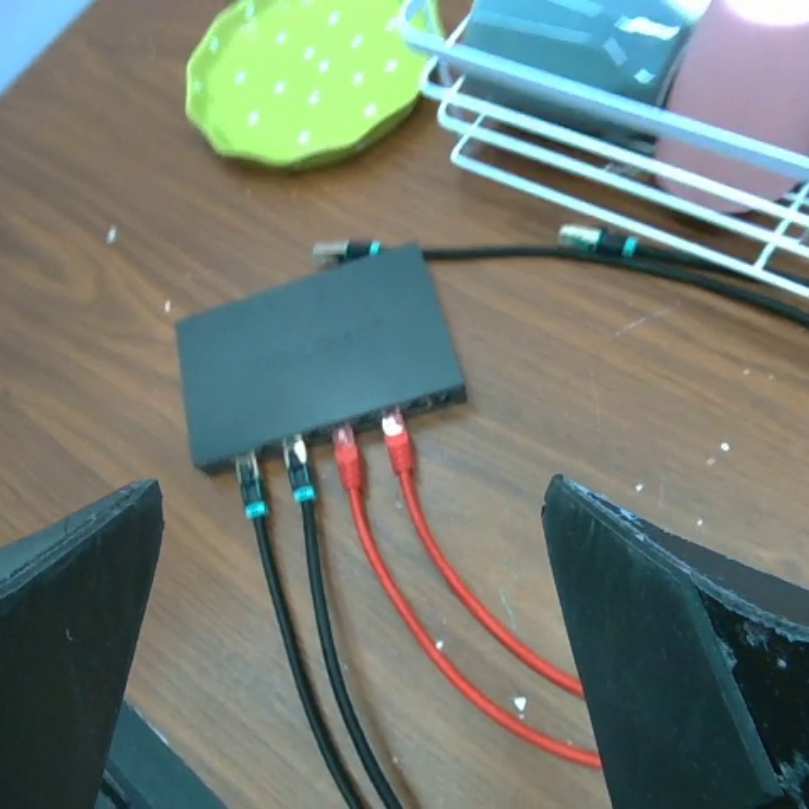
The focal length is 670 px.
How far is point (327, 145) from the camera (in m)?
0.447
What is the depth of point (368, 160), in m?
0.459
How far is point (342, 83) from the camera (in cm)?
48.0
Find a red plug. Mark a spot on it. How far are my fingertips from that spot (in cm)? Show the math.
Where the fingertips would meet: pixel (349, 494), depth ≈ 14.9 cm
Red plug: pixel (400, 445), depth ≈ 35.7 cm
Forward = object depth - fingertip depth = 35.7 - 14.9 = 20.8 cm
Right of the fingertips ≈ 2.5 cm
Down from the fingertips ≈ -0.1 cm
Total distance = sqrt(forward^2 + right^2 + down^2) = sqrt(20.8^2 + 2.5^2 + (-0.1)^2) = 20.9 cm
